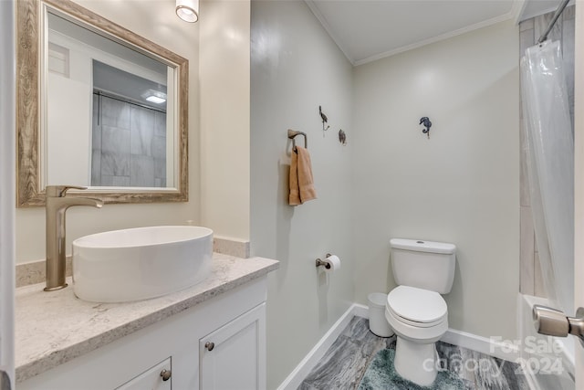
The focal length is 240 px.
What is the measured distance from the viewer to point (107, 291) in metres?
0.70

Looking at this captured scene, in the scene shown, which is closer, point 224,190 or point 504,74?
point 224,190

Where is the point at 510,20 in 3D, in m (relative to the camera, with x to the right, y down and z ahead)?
(1.53, -1.22, 1.68)

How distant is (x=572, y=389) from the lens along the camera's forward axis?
1.04m

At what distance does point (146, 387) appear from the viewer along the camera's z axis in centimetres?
67

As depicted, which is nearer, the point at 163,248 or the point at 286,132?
the point at 163,248

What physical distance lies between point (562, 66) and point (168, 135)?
215cm

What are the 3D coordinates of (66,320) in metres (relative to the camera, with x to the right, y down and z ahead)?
(-0.58, 0.32, 0.62)

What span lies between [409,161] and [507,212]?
75 centimetres

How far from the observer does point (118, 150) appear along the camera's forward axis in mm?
1047

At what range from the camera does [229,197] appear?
1.24m

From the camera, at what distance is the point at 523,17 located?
1.62 m

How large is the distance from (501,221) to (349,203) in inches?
43.3

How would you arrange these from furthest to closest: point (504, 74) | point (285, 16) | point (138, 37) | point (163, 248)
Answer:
point (504, 74) → point (285, 16) → point (138, 37) → point (163, 248)

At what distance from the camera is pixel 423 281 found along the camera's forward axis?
1809mm

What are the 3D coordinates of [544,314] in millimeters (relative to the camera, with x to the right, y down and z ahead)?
(497, 236, 474)

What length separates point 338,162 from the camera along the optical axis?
79.3 inches

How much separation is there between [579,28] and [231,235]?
1313mm

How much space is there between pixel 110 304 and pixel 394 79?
2.40 m

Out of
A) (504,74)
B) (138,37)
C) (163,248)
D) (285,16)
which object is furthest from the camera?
(504,74)

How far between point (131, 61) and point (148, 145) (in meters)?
0.38

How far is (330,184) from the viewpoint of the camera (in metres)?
1.90
